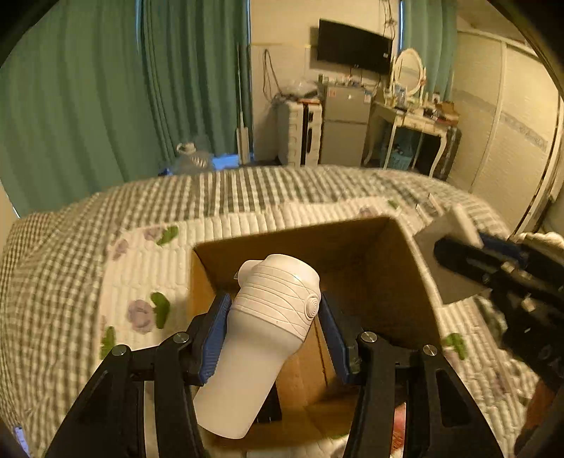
Figure out the depth difference between the point at (272, 153) and the closer point at (264, 308)
Options: 1.3 m | 1.9 m
1.9 m

How far is the point at (264, 308) away from the point at (177, 94)?
Options: 0.8 m | 1.3 m | 2.1 m
2.1 m

Order the point at (337, 215) and the point at (253, 148) by distance to the camera: which is closest?
Options: the point at (253, 148) | the point at (337, 215)
the point at (337, 215)

